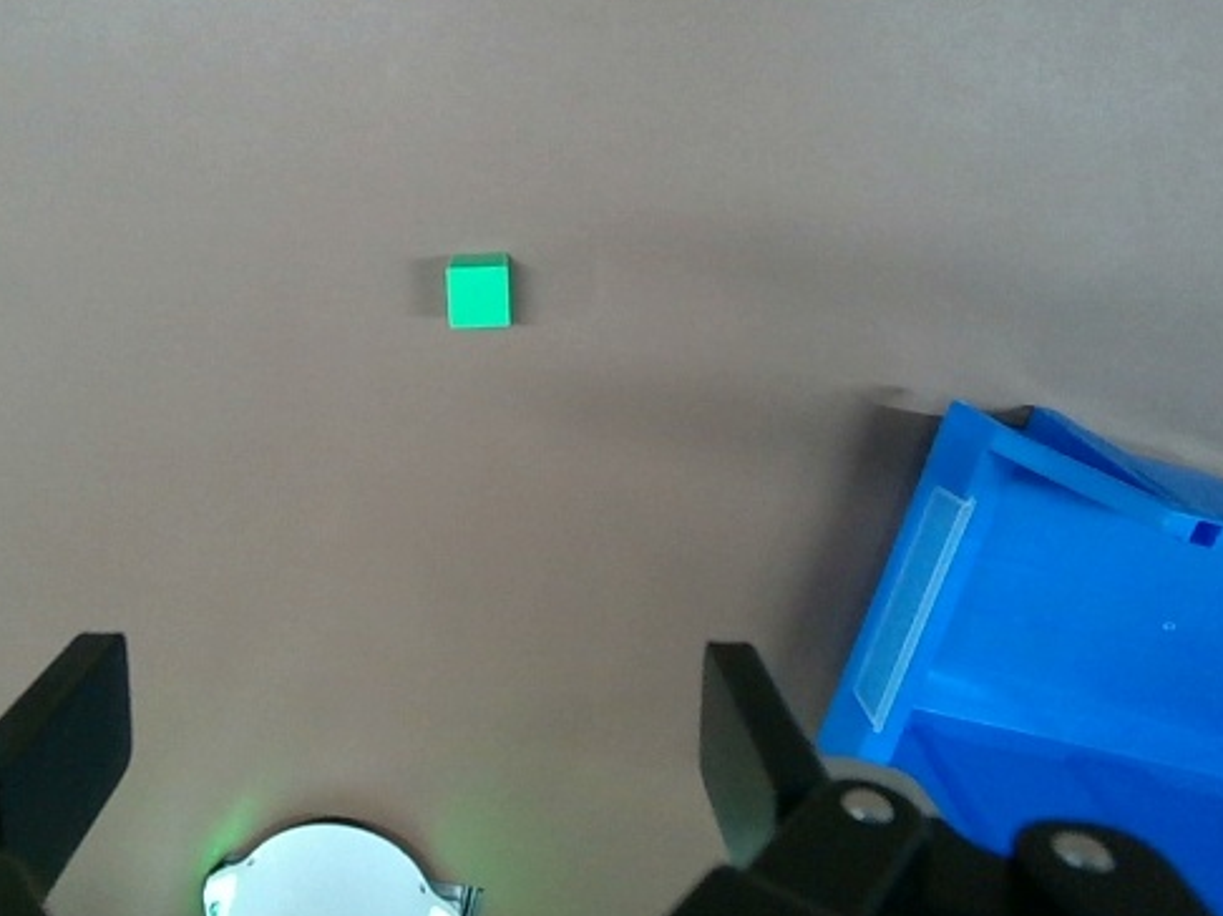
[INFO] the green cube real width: 3.6 centimetres.
